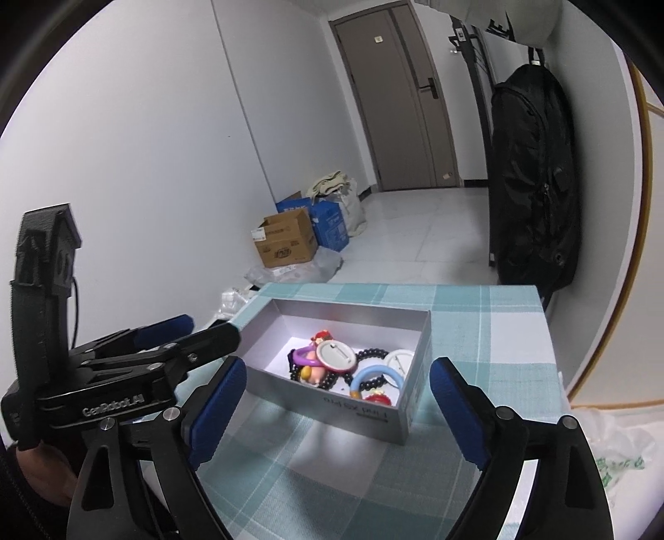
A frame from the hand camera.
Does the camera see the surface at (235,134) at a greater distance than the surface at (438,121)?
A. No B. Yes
A. No

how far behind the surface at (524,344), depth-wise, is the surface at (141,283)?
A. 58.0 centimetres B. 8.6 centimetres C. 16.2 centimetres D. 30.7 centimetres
A. 58.0 centimetres

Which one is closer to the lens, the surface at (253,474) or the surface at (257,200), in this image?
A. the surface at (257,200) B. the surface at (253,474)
B. the surface at (253,474)

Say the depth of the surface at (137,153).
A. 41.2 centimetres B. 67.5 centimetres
B. 67.5 centimetres

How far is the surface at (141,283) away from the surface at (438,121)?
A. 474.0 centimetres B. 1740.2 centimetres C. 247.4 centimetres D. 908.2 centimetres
C. 247.4 centimetres

